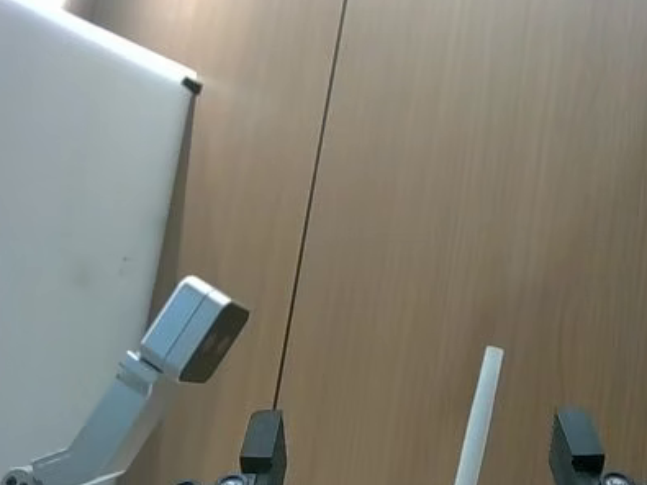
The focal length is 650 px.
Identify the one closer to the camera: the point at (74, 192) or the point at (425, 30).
the point at (425, 30)
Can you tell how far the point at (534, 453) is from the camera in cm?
around 43.3 cm
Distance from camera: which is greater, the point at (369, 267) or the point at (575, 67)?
the point at (369, 267)
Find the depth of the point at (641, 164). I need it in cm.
around 42.1 cm
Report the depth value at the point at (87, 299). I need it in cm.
around 84.9 cm
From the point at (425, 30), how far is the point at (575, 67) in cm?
around 17.9 cm
